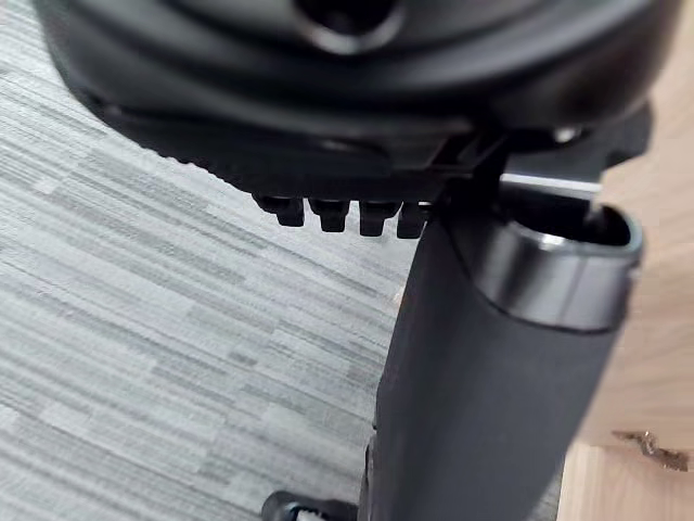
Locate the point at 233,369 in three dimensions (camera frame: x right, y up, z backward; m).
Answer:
(-0.215, -0.156, -0.546)

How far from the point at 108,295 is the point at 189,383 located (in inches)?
7.80

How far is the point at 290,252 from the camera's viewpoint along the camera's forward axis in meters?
0.638

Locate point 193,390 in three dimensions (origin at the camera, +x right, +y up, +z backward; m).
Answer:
(-0.270, -0.182, -0.523)

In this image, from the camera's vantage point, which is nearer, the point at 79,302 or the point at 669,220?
the point at 669,220

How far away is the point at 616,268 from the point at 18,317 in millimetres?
719

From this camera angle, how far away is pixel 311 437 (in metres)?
0.532

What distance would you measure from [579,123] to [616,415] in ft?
1.786

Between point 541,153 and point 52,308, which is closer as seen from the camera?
point 541,153

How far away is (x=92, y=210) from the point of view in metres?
0.576

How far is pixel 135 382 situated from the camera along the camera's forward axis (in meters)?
0.507

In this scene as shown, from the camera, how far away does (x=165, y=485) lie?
0.473 metres

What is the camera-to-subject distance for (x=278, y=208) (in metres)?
0.112

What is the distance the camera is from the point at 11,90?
620 millimetres

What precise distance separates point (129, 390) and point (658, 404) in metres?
0.715

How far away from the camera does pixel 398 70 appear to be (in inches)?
1.58

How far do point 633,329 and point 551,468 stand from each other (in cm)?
34.3

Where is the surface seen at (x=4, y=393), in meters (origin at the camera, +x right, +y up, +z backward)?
(-0.512, -0.167, -0.451)

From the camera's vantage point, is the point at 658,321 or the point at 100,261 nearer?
the point at 658,321

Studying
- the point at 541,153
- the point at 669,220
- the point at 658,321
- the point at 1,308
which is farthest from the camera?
the point at 1,308

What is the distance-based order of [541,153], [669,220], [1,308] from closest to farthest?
[541,153] → [669,220] → [1,308]

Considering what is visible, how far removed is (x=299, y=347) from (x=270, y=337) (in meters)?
0.055

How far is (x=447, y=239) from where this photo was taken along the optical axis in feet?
0.174
